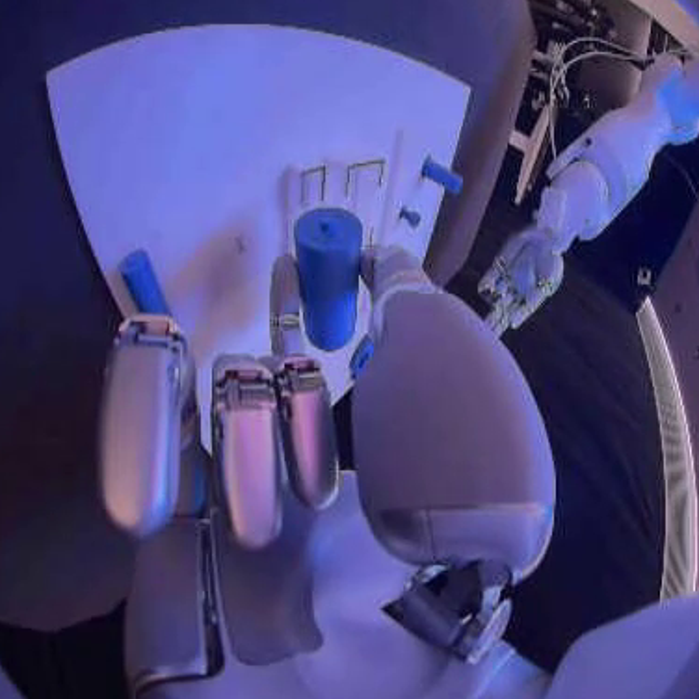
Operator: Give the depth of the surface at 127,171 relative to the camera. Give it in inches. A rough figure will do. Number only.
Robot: 3
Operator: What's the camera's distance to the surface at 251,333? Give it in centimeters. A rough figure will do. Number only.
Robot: 19
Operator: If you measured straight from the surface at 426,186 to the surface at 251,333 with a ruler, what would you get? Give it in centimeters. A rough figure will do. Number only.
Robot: 24
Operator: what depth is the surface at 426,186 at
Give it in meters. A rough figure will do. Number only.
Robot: 0.28
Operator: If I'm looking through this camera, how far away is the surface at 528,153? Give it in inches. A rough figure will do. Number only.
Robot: 45
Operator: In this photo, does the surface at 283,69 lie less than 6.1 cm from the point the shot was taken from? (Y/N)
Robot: N
